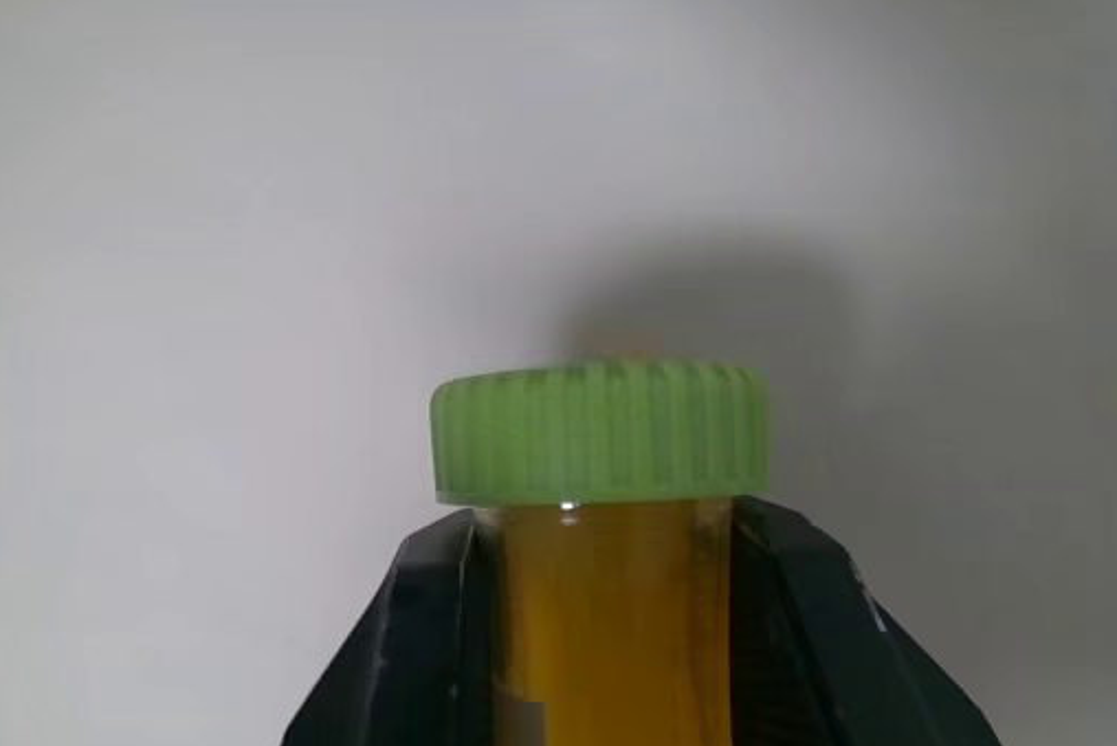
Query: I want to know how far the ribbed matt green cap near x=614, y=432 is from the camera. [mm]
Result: 76
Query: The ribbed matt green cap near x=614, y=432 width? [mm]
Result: 12
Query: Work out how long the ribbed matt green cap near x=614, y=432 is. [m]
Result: 0.032
